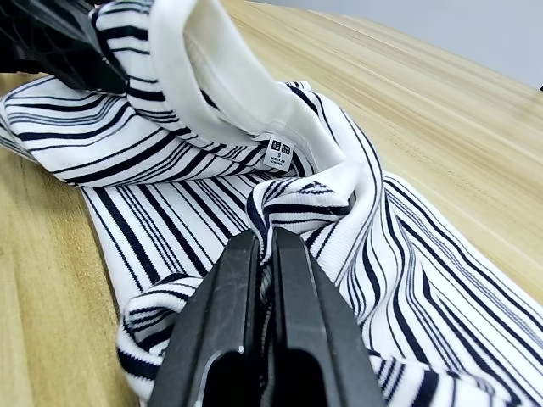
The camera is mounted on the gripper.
Let me know the depth of the striped fabric at <451, 332>. Measure in mm. Tell me briefly.
Answer: 106 mm, roughly.
depth from camera for the small white label at <280, 152>
Measure in mm. Tell me briefly.
Answer: About 137 mm from the camera.
the small white label at <280, 152>, width
Measure in mm. Tell me briefly.
Answer: Probably around 15 mm.
